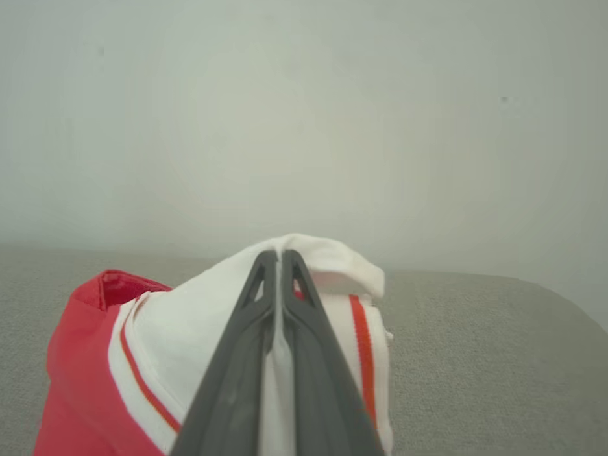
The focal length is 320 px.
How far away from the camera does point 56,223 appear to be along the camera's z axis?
1.761 feet

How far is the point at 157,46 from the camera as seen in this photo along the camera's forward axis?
40.9cm

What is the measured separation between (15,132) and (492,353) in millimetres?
701

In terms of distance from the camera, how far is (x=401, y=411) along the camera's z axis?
0.745ft

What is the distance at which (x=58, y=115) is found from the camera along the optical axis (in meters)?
0.45

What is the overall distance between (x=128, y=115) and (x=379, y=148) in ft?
1.22

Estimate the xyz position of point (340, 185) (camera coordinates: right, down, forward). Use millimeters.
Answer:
(57, -66, 496)

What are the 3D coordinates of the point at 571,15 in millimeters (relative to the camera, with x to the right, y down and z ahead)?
(325, -258, 377)

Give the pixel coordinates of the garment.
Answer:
(148, 357)

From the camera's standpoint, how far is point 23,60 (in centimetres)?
41.8

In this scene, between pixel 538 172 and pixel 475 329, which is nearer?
pixel 475 329

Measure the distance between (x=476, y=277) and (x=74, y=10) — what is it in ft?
2.10

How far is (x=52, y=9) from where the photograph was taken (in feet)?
1.28

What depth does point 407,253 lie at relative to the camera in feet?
1.80

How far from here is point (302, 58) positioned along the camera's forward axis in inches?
16.32

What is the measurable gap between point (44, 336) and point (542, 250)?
674 mm

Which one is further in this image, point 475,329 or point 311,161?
point 311,161
